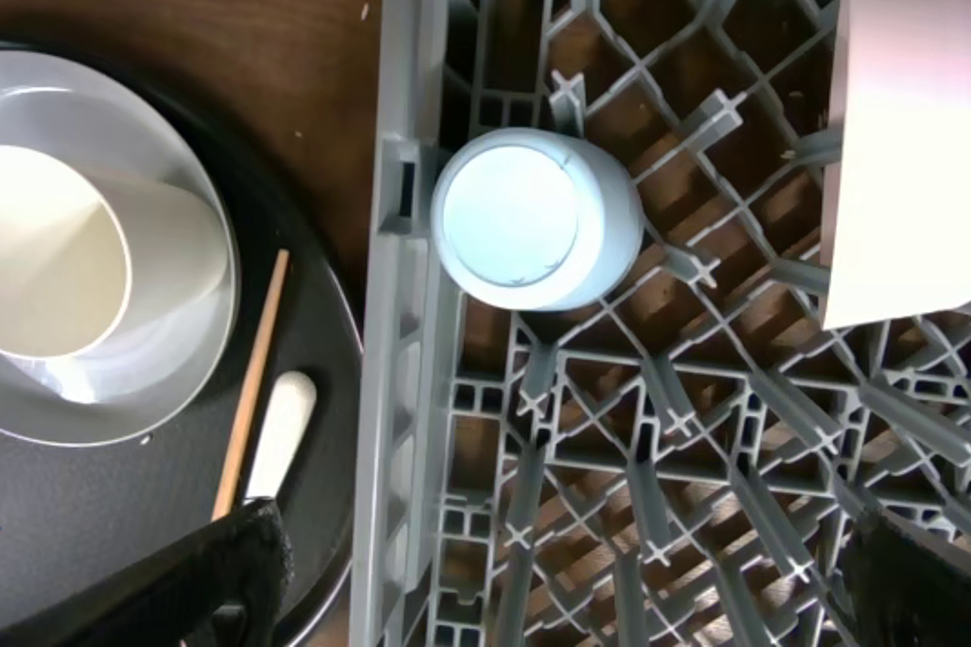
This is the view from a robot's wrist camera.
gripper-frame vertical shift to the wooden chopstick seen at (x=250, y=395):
down: 91 mm
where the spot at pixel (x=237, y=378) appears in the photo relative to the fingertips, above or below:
above
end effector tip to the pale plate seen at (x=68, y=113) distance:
335 mm
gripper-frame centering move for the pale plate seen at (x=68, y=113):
left: 243 mm; up: 44 mm
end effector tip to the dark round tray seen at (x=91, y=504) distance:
353 mm
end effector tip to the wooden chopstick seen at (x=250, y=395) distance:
265 mm
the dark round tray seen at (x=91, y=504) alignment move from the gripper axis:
left: 263 mm; down: 156 mm
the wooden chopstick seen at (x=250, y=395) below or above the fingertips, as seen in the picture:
above
